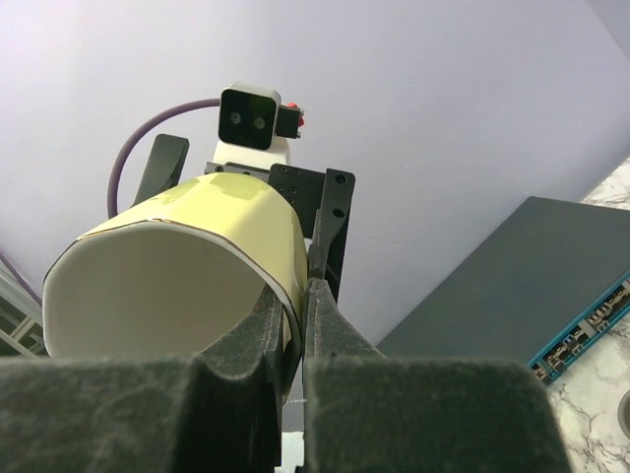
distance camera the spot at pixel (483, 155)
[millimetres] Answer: 700 mm
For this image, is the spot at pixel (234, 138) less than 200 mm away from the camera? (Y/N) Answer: N
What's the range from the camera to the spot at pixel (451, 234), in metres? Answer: 0.728 m
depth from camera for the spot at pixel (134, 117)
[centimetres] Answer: 65.2 cm
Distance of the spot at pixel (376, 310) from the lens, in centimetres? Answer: 75.2 cm
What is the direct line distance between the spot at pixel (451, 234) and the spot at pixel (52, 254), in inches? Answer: 29.0 in
